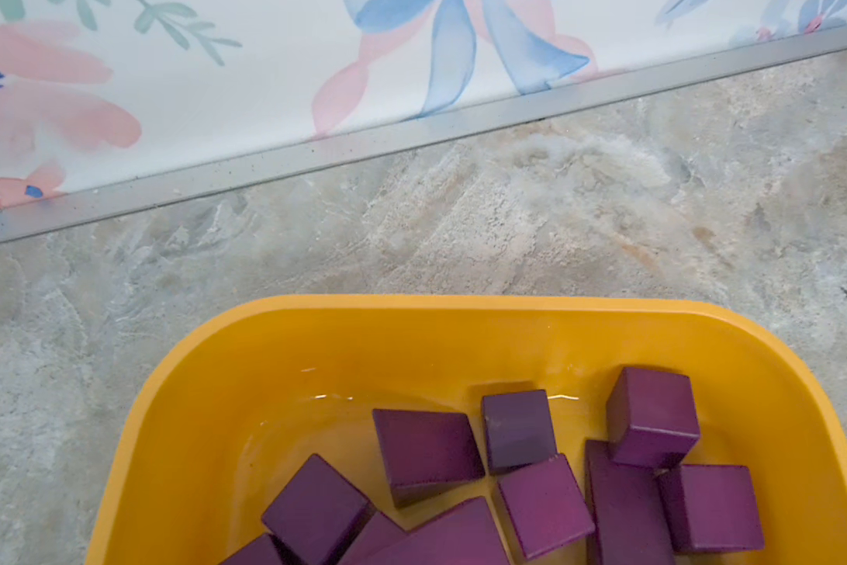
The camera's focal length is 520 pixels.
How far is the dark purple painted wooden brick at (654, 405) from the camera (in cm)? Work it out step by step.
Actual span: about 3.9 cm
Opposite edges: (648, 466), (658, 370)
Span in the image = sqrt((658 - 648)^2 + (466 - 370)^2) = 97 px
Depth = focal length * actual span / span in the image = 520 * 3.9 / 97 = 20.9 cm
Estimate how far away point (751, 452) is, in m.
0.213
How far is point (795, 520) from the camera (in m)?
0.193
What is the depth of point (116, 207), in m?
0.286
